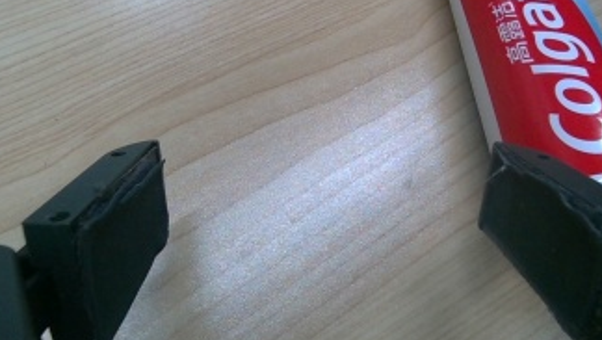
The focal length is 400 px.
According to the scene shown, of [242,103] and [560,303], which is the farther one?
[242,103]

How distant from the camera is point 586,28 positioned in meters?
0.113

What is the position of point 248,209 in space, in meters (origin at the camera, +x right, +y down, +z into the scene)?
(-0.016, 0.012, 0.122)

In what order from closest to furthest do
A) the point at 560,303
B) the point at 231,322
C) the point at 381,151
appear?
the point at 560,303 < the point at 231,322 < the point at 381,151

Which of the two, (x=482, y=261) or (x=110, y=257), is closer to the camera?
(x=110, y=257)

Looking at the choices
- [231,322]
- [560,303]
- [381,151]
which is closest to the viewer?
[560,303]

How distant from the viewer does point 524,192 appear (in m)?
0.073

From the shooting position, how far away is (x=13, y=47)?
0.463 feet

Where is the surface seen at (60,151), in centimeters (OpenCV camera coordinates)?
(-7.6, -0.6, 12.6)

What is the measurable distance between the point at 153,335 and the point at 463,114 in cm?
12.1

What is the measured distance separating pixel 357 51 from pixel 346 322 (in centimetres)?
9.5

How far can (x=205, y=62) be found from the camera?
0.471 feet

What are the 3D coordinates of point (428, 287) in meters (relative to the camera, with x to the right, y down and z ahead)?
(0.037, 0.034, 0.116)

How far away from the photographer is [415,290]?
115 mm

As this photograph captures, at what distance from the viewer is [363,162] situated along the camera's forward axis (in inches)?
5.16

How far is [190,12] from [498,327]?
0.149 m

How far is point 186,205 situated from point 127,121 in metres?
0.036

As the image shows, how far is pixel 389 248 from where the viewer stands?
12.0 centimetres

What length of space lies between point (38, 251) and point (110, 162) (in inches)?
0.96

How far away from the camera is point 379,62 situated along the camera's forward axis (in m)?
0.149

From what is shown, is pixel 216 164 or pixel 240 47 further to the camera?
pixel 240 47

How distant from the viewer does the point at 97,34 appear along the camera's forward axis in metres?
0.146

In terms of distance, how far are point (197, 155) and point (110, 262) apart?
5.9 cm
